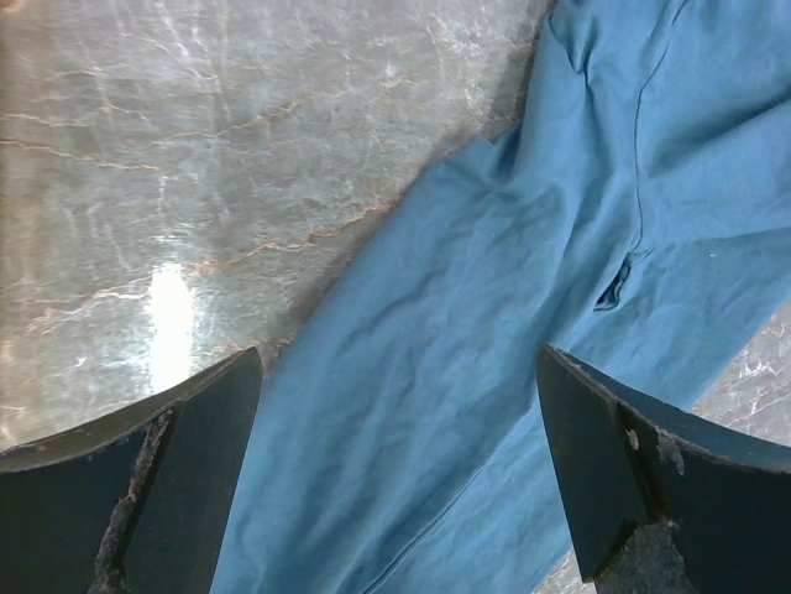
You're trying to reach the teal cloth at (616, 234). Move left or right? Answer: right
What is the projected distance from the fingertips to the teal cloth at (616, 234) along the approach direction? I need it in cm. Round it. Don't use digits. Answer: eleven centimetres
